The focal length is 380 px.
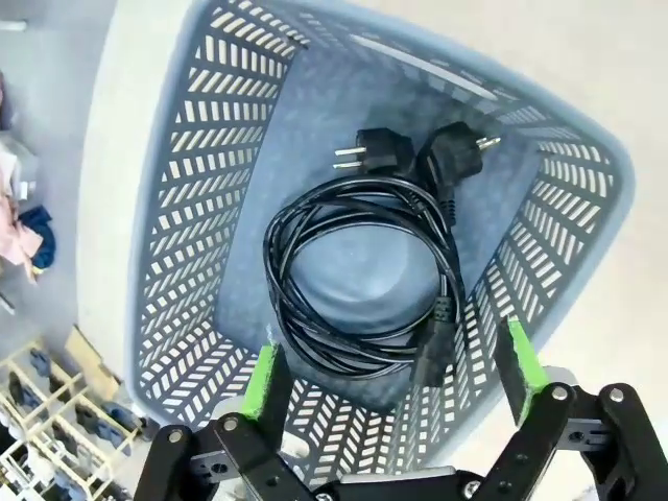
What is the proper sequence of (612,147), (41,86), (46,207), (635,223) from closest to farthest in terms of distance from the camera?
(612,147), (635,223), (41,86), (46,207)

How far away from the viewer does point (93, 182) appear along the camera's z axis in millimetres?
1533

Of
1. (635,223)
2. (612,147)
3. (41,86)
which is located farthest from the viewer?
(41,86)

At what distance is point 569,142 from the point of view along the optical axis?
16.0cm

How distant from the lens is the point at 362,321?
1.058 feet

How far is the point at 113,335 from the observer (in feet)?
6.190

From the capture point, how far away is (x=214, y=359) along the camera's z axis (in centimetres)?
33.8

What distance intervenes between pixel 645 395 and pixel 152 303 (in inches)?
18.11

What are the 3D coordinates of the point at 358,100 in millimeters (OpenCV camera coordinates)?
(17, -113, 260)

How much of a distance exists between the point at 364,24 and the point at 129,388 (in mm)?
297

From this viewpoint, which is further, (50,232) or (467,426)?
(50,232)

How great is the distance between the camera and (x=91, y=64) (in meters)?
1.313

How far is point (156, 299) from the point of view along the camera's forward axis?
251mm

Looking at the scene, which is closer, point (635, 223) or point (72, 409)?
point (635, 223)

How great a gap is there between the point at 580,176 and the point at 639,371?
244mm

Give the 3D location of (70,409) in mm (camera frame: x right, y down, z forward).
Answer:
(-1814, 1051, 1990)

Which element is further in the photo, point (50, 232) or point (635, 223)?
point (50, 232)

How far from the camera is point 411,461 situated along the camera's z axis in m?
0.230

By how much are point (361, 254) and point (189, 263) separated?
135 millimetres

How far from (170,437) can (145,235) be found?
0.151 m

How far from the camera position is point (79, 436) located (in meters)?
1.780

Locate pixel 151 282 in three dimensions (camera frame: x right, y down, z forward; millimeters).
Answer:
(-125, 18, 237)

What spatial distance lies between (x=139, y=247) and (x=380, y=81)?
198 millimetres
